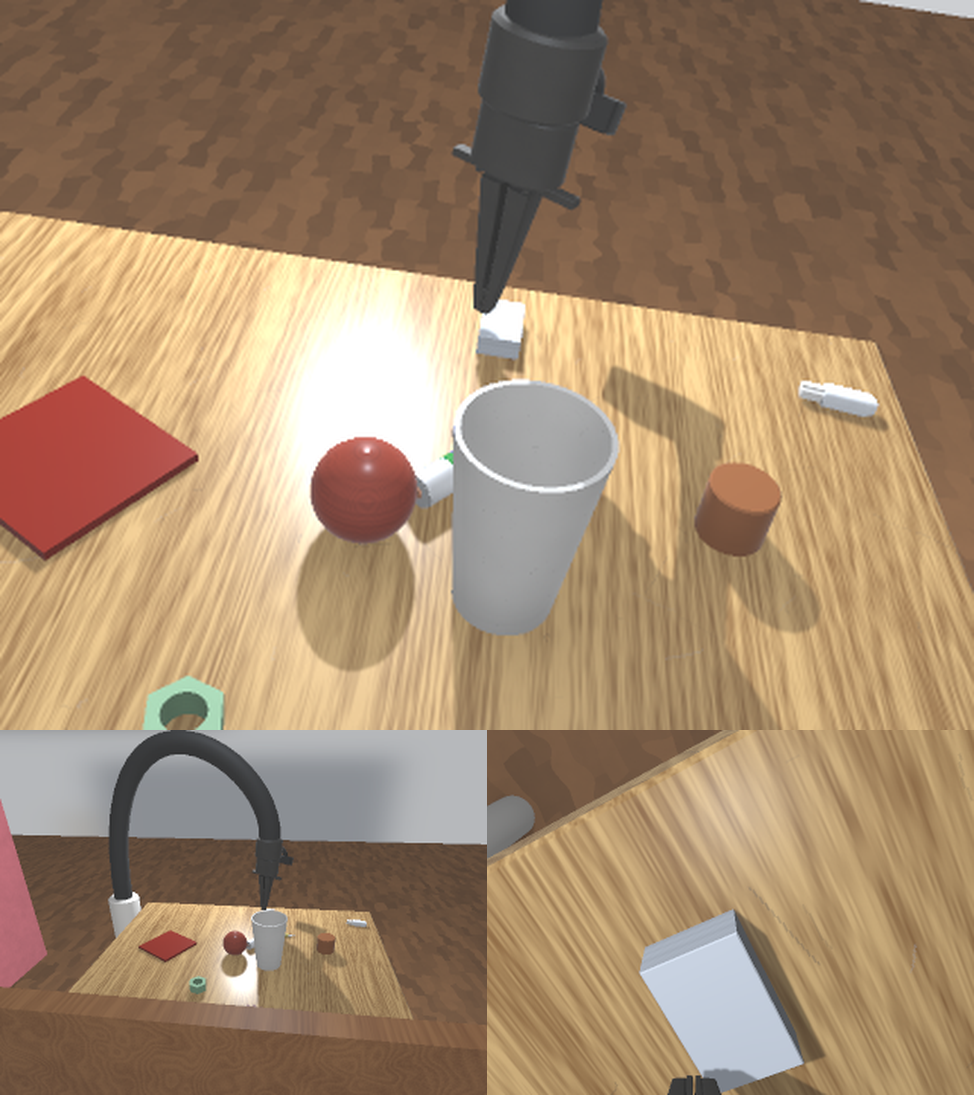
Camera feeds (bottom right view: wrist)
How far away from the viewer does the point at 732,757 sit (cm)? 12
What's the depth to the block located at 721,1002 (cm)? 14
From the camera, how far is the point at 952,874 (cm)? 14
Who's closer to the camera, the point at 729,862 or the point at 546,1034? point at 729,862
